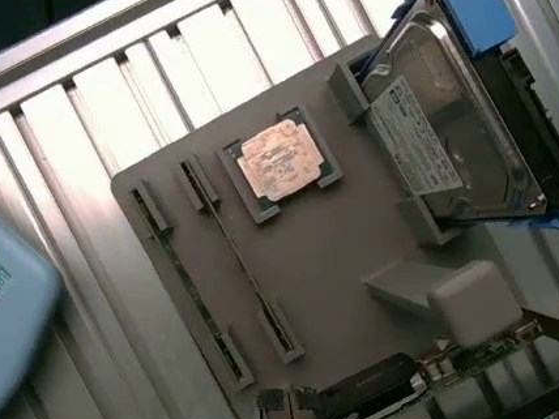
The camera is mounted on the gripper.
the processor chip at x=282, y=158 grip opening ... 5 cm
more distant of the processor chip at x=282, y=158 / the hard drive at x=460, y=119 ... The processor chip
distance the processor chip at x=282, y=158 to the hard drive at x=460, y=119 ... 13 cm
